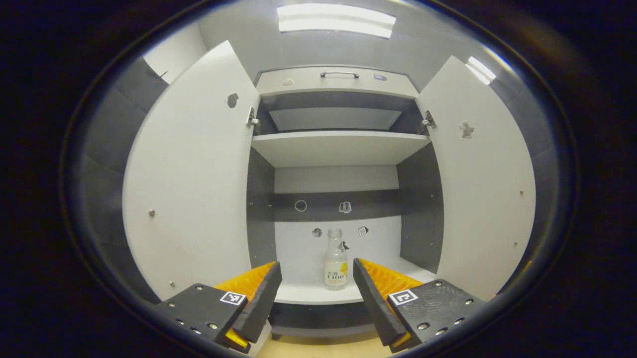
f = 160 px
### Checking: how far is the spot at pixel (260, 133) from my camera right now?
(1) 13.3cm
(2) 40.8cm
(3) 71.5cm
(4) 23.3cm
(2)

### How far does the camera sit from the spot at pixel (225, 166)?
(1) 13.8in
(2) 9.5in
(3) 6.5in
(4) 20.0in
(2)

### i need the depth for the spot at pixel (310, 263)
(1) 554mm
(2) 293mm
(1)

